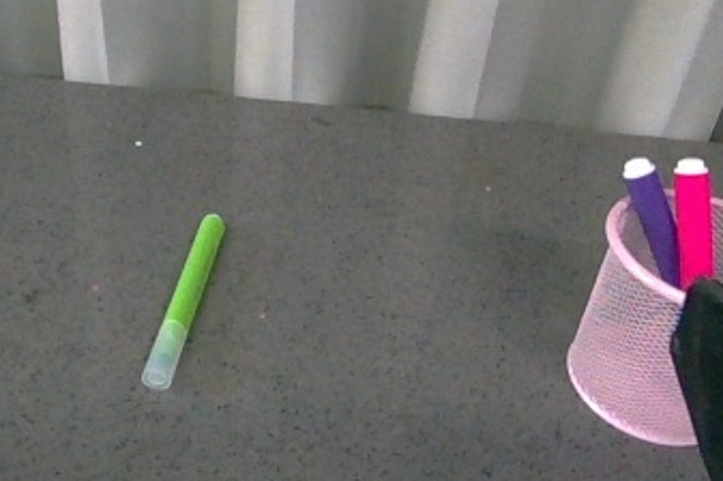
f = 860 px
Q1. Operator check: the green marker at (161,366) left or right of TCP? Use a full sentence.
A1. From the hand's current position, the green marker at (161,366) is to the left.

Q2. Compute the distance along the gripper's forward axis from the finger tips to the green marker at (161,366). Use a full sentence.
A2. The along-axis distance from the fingertips to the green marker at (161,366) works out to 0.246 meters.

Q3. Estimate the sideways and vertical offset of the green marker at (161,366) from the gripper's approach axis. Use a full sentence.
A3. The sideways and vertical offset from the gripper's axis to the green marker at (161,366) is 0.051 meters left and 0.258 meters down.

